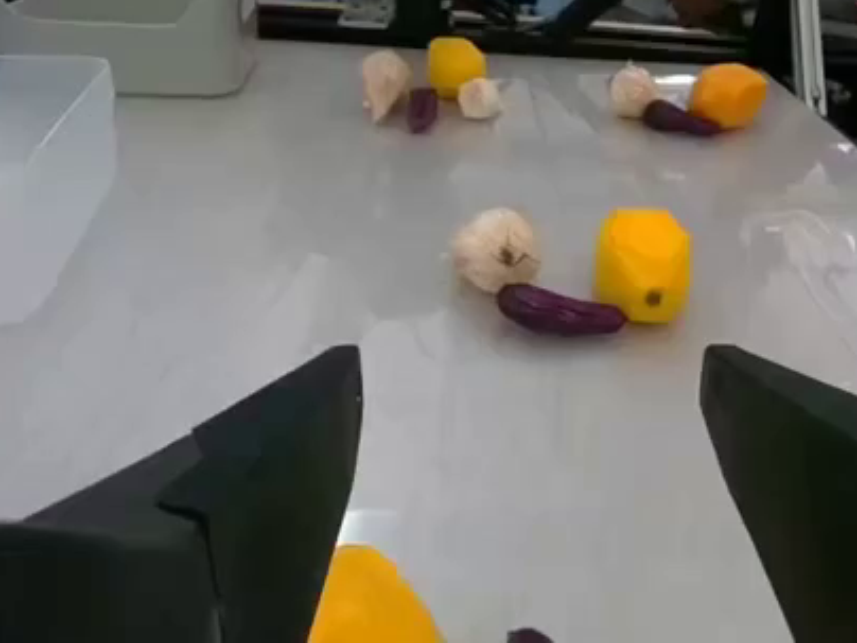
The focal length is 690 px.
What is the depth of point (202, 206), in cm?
40.9
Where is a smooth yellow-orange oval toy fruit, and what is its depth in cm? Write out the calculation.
Position in the image: (641, 283)
Edge pixels: (597, 261), (690, 268)
Apparent span = √((690 − 597)² + (268 − 261)²) = 93 px
True span ≈ 4.4 cm
Distance = focal length × true span ÷ apparent span = 690 × 4.4 ÷ 93 = 32.6 cm
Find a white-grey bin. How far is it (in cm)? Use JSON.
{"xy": [164, 35], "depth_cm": 51.6}
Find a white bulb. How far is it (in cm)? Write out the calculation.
Position in the image: (495, 251)
Edge pixels: (455, 260), (535, 239)
Apparent span = √((535 − 455)² + (260 − 239)²) = 83 px
True span ≈ 4.1 cm
Distance = focal length × true span ÷ apparent span = 690 × 4.1 ÷ 83 = 34.1 cm
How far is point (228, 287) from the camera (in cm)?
34.3
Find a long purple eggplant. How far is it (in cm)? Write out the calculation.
Position in the image: (546, 313)
Edge pixels: (498, 299), (617, 330)
Apparent span = √((617 − 498)² + (330 − 299)²) = 123 px
True span ≈ 5.8 cm
Distance = focal length × true span ÷ apparent span = 690 × 5.8 ÷ 123 = 32.5 cm
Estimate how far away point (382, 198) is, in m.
0.429
